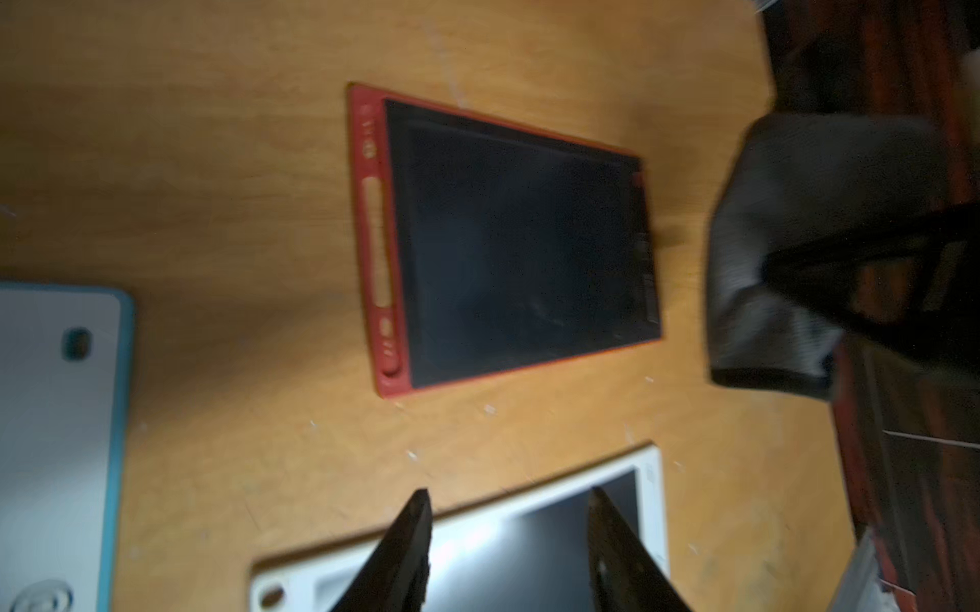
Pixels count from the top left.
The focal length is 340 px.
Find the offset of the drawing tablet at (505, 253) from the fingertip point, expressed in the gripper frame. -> right: 3 millimetres; up: 23 millimetres; forward: 136 millimetres
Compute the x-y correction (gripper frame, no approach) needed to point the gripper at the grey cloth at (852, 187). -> right: 172 millimetres; up: 62 millimetres
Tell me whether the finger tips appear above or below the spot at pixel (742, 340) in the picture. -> below
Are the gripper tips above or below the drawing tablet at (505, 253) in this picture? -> below
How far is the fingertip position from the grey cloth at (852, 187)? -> 215 millimetres
